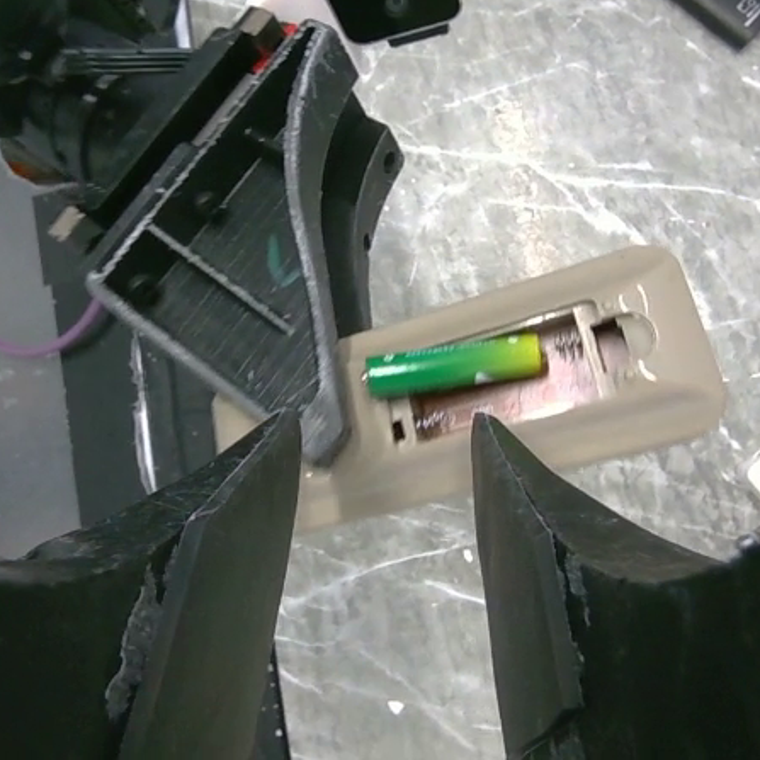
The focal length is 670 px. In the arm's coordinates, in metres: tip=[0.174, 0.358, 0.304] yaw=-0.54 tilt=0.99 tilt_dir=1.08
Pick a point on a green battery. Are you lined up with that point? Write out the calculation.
Green battery: pixel (516, 356)
Spot straight below the gripper: (390, 430)
Error right in the image ≈ 0.031 m
Error up in the image ≈ 0.019 m
Image right, in the arm's axes = (cos(yaw), sin(yaw)) = (cos(-0.54), sin(-0.54)) = (0.858, -0.514)
Image up, in the arm's axes = (-sin(yaw), cos(yaw)) = (0.514, 0.858)
Move = error right × image right + error up × image up = 0.031 × (0.858, -0.514) + 0.019 × (0.514, 0.858) = (0.036, 0.000) m
New position = tip + move = (0.174, 0.358) + (0.036, 0.000) = (0.210, 0.358) m
Length of the move = √(0.036² + 0.000²) = 0.036 m
Lined up (within 0.02 m)? 0.036 ≥ 0.02, so no
